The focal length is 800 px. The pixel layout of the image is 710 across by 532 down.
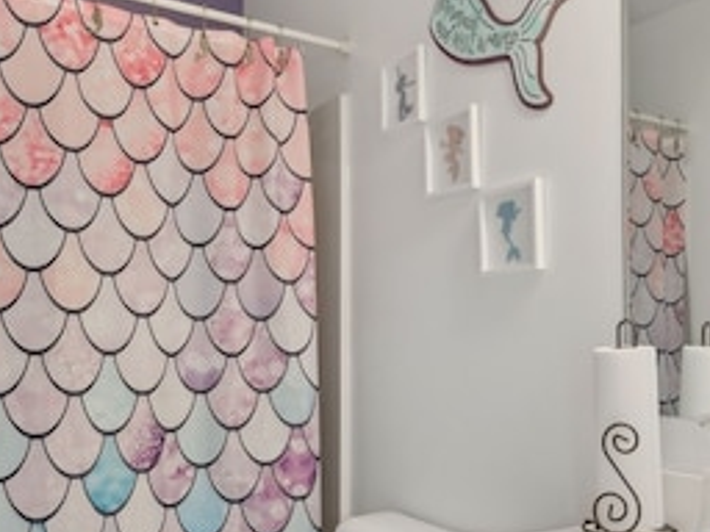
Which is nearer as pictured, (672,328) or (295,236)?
(672,328)

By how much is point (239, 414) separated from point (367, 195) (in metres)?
0.69

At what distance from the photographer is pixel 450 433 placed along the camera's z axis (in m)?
1.87

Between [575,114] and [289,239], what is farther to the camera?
[289,239]

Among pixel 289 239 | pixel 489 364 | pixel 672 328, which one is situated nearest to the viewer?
pixel 672 328

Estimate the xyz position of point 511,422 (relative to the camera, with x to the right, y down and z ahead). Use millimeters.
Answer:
(341, 342, 1688)

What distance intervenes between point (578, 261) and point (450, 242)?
40 cm

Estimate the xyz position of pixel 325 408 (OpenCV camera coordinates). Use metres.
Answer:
(-0.08, 0.43, 2.37)

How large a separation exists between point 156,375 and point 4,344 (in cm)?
34

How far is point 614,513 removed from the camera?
1283 mm

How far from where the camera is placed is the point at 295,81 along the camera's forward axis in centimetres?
222

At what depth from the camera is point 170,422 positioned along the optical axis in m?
1.95

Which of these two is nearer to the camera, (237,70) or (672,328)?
(672,328)

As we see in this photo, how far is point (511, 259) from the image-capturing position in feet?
5.56

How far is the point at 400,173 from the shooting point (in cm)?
210

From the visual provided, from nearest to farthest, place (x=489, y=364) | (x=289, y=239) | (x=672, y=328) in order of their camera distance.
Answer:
(x=672, y=328) < (x=489, y=364) < (x=289, y=239)

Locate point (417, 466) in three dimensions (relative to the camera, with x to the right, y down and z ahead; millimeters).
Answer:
(161, 512, 1974)

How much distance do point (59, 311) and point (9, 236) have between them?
192 millimetres

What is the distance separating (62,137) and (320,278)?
2.71 ft

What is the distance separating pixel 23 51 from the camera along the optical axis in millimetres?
1904

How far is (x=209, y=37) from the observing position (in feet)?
6.97

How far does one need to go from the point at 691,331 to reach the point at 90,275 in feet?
4.30

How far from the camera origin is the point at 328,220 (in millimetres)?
2386
